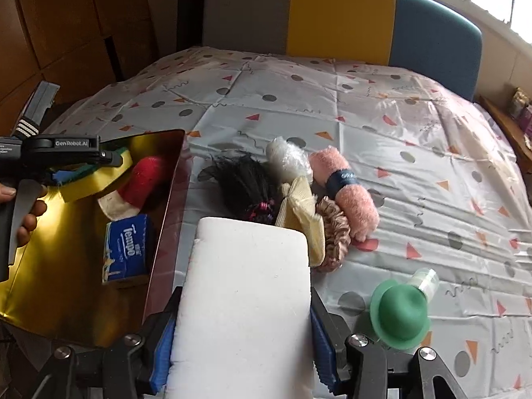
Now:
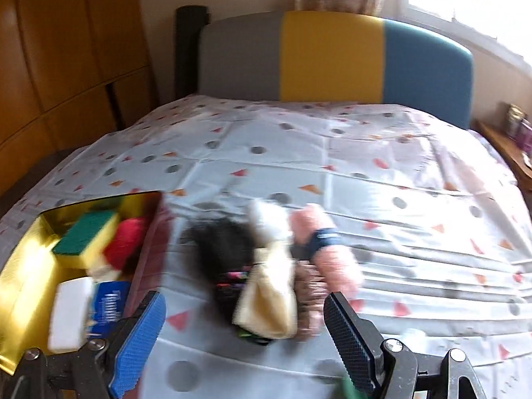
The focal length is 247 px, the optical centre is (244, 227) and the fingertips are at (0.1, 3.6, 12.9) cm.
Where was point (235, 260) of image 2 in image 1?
[259, 195]
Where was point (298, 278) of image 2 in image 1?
[322, 212]
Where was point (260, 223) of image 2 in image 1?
[283, 160]
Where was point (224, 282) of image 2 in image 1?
[252, 213]
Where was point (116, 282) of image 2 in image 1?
[133, 218]
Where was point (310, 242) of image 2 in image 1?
[328, 182]
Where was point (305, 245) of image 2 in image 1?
[323, 184]
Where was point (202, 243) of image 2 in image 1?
[223, 179]
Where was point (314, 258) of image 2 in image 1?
[337, 195]
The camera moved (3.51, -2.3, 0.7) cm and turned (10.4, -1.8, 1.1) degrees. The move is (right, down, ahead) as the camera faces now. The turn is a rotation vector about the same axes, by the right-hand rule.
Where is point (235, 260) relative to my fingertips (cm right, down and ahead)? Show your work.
Same point in image 1: (259, 195)
Lens distortion: small
Without the rotation = (259, 195) rotated by (-10.4, 1.8, -1.1) degrees = (267, 240)
Disparity in x = 267 - 235 = 32 px
Pixels from centre = 267 - 244 = 23 px
Depth = (focal length * move right - pixels from centre * move ahead) / disparity = (247 * 3.51 - 23 * 0.7) / 32 = (866.97 - 16.1) / 32 = 850.87 / 32 = 26.6 cm
Right of the camera = (x - centre x) * depth / focal length = (235 - 244) * 26.6 / 247 = -1.0 cm
Down from the camera = (y - centre y) * depth / focal length = (260 - 227) * 26.6 / 247 = 3.6 cm
Offset = (right, down, depth) - fingertips = (-1.0, 3.6, 26.6) - (0.1, 3.6, 12.9) = (-1.1, 0.0, 13.7) cm
Is that point where the fingertips would close? no
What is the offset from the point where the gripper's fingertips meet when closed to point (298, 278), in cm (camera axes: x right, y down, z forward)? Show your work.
Same point in image 1: (322, 212)
Lens distortion: small
Without the rotation = (322, 212) rotated by (-10.4, 1.8, -1.1) degrees = (331, 255)
Disparity in x = 331 - 298 = 33 px
Pixels from centre = 331 - 244 = 87 px
Depth = (focal length * move right - pixels from centre * move ahead) / disparity = (247 * 3.51 - 87 * 0.7) / 33 = (866.97 - 60.9) / 33 = 806.07 / 33 = 24.4 cm
Right of the camera: about 5.6 cm
Down from the camera: about 5.2 cm
Offset = (right, down, depth) - fingertips = (5.6, 5.2, 24.4) - (0.1, 3.6, 12.9) = (5.5, 1.6, 11.5) cm
Is that point where the fingertips would close? no
